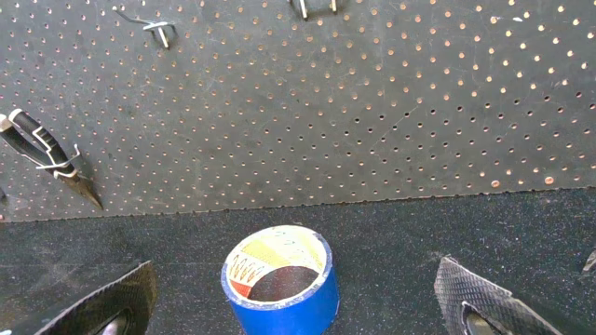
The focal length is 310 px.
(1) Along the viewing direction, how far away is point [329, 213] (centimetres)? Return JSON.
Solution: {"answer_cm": 36.7}
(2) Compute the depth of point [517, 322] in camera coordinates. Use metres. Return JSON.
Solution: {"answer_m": 0.064}
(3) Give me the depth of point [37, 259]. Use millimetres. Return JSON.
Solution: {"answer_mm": 401}
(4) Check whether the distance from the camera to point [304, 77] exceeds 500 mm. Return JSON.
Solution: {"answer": false}
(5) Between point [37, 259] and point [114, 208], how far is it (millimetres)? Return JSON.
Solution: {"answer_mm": 106}
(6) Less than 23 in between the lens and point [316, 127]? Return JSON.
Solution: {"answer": true}
